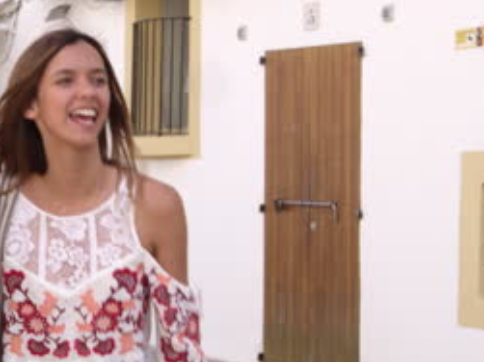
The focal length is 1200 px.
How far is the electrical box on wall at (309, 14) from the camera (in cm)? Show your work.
Edge pixels: (311, 1), (311, 31)
Physical size ≈ 20.9 cm
Size in the image = 31 - 1 = 30 px
Distance = focal length · physical size / size in the image = 1200 · 20.9 / 30 = 836.0 cm
